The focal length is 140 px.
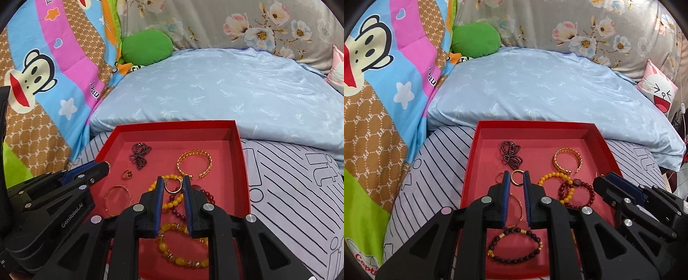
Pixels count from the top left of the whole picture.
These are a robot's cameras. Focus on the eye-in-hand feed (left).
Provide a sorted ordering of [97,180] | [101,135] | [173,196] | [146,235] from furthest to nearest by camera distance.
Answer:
[101,135] → [173,196] → [97,180] → [146,235]

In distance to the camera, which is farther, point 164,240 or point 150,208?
point 164,240

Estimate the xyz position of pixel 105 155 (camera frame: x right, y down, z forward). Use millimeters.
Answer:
(-128, 29, 245)

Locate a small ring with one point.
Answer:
[127,175]

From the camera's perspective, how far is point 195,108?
296mm

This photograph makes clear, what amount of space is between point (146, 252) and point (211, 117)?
0.257m

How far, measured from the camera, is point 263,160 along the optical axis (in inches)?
7.98

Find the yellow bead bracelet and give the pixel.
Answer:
[171,204]

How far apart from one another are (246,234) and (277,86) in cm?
46.0

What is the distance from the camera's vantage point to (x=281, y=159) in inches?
7.60

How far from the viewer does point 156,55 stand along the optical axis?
2.434 feet

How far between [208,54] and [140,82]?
0.494 metres

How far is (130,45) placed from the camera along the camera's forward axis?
0.687 meters

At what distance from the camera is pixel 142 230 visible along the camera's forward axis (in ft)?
0.203

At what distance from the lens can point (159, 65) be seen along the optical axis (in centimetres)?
68.7

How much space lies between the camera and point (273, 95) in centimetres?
29.1

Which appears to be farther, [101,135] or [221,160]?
[101,135]

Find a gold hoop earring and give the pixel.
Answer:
(172, 186)

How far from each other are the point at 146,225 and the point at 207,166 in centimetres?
17.2

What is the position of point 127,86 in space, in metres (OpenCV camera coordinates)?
(-0.175, -0.209, 0.497)
